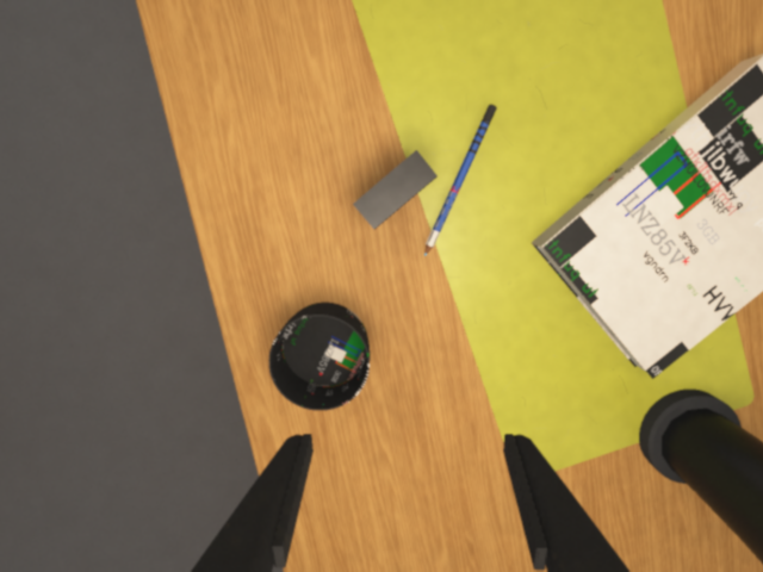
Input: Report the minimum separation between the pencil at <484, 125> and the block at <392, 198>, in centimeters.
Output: 2.0 centimeters
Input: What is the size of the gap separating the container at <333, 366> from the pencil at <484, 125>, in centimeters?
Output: 8.2 centimeters
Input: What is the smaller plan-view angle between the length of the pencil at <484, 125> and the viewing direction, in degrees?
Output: 27°
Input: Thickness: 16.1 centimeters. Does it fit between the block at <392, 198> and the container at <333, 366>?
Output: no
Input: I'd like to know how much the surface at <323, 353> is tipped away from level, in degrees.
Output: 0°
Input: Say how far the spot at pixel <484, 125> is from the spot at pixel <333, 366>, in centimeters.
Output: 25.1 centimeters
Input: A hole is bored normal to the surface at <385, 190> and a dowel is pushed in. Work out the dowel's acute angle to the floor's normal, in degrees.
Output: 0°
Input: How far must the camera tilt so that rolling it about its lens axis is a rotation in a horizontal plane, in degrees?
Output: 11°
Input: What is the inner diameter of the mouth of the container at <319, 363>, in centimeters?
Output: 8.0 centimeters
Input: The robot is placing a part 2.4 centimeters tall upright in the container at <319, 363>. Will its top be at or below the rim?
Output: yes
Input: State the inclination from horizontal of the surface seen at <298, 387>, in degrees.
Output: 88°
